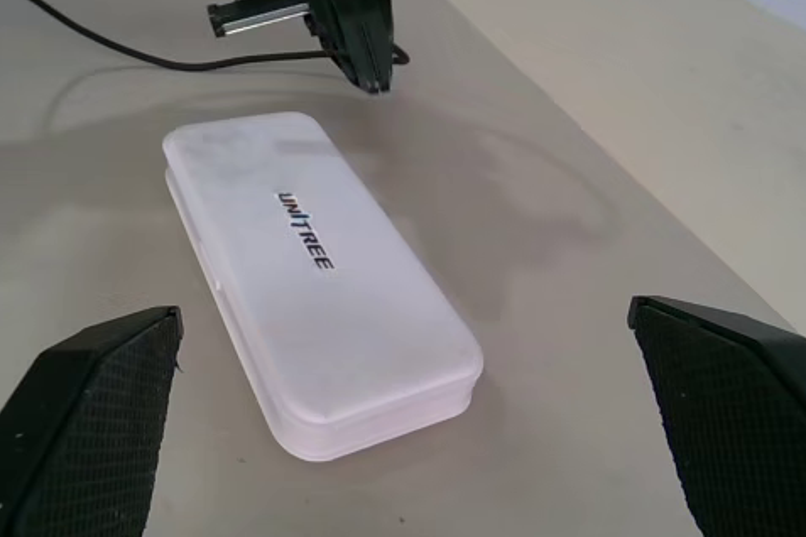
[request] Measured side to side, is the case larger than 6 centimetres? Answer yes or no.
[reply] Yes
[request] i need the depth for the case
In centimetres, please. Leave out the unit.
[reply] 24.8
